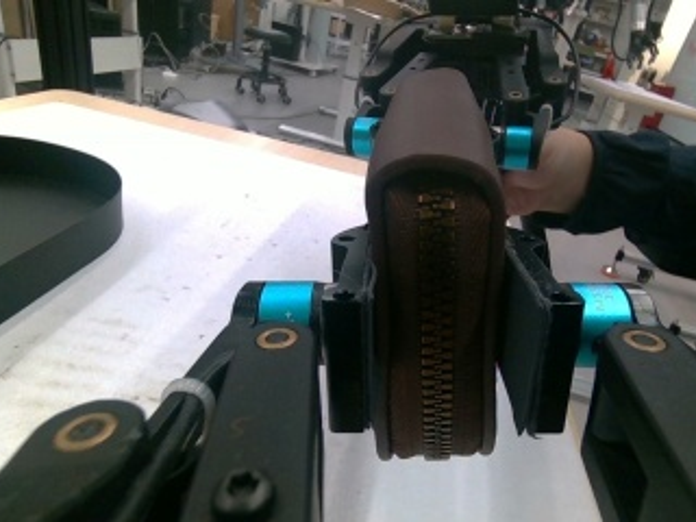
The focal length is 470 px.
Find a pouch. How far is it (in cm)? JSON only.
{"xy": [436, 270], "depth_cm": 8.8}
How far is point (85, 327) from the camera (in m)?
0.23
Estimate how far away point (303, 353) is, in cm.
7.0
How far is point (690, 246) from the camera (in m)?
0.35
